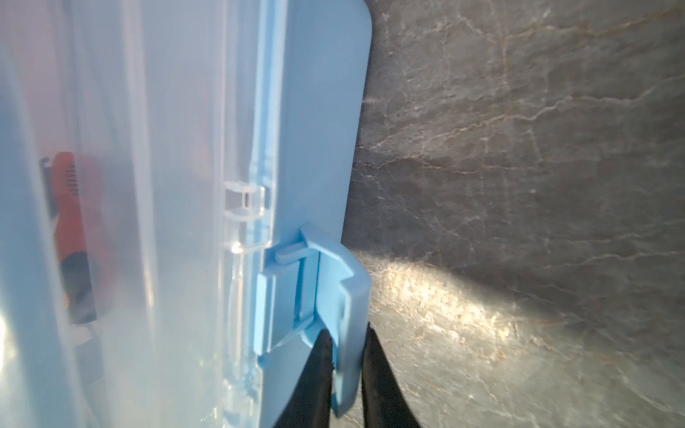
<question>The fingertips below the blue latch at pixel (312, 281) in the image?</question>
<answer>yes</answer>
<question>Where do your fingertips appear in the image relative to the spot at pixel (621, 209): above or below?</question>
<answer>below</answer>
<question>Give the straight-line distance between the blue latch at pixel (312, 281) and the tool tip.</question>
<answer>2.7 cm</answer>
